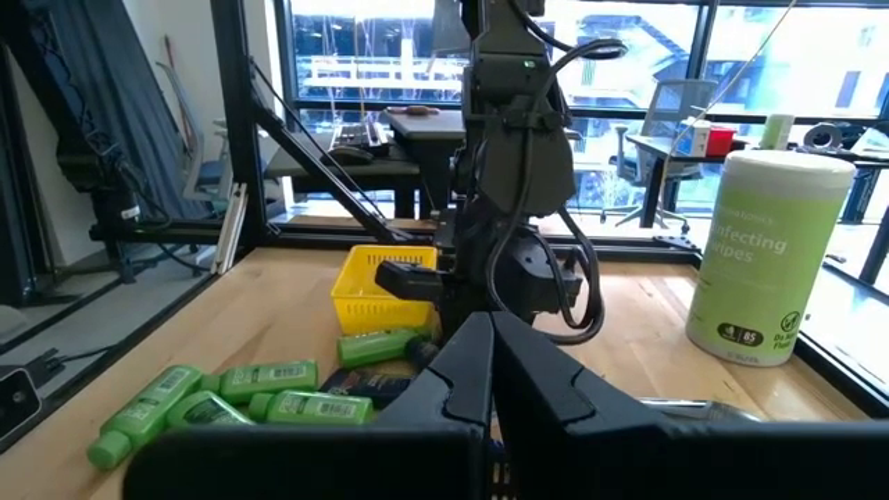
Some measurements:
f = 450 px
<question>Is the green PERT bottle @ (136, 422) within a 0.2 m straight-line reach from the fingertips of the gripper?</question>
<answer>no</answer>
<question>For the gripper to distance itself from the cap @ (109, 449), does it need to move left or right?</question>
<answer>right</answer>
